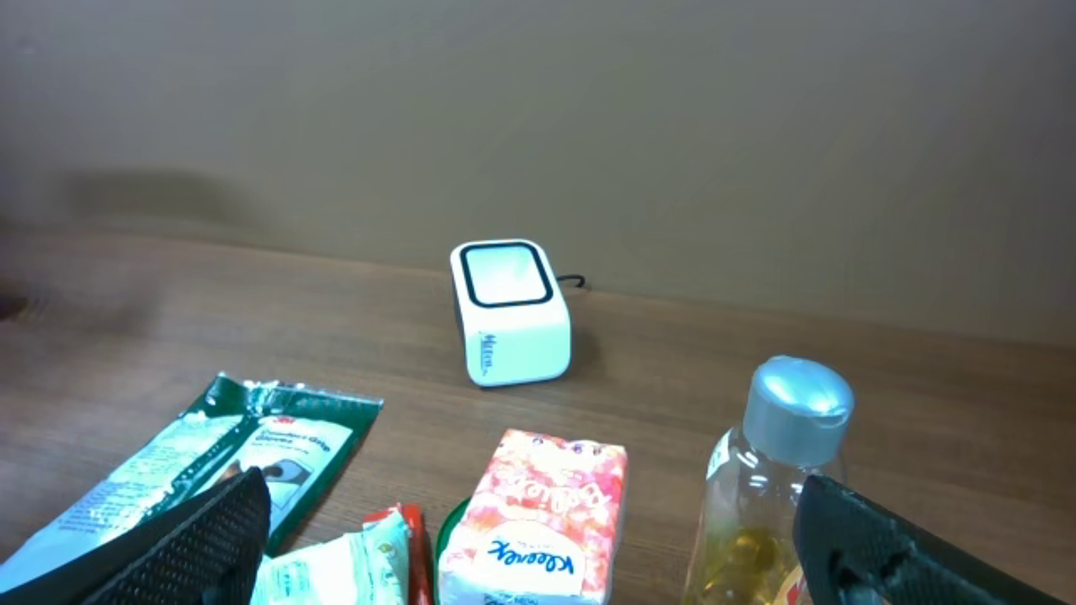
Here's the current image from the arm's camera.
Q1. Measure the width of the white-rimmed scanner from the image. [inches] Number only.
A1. 3.6

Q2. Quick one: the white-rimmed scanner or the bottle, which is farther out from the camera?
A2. white-rimmed scanner

